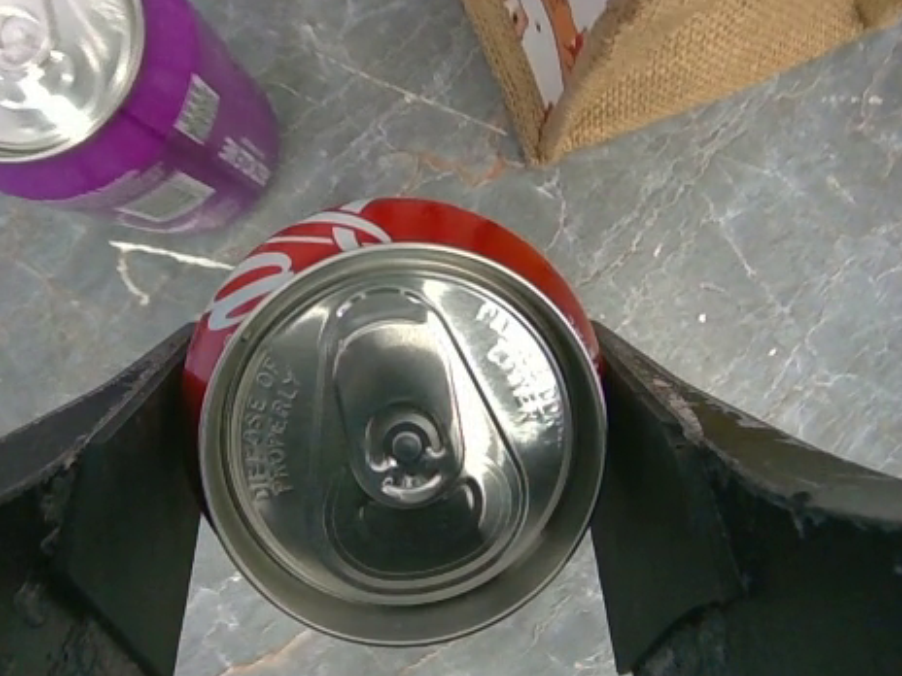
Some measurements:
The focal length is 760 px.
Does the Coke can seen at (393, 397) measure less than 10 cm from side to side? Format: JSON
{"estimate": true}
Compute the depth of the Coke can seen at (393, 397) in camera coordinates. Report lengths in cm. Format: JSON
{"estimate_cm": 10.0}
Estimate the real-world distance between the purple can seen at (74, 86) and the Coke can seen at (393, 397). Report lengths in cm. Format: JSON
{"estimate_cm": 10.2}
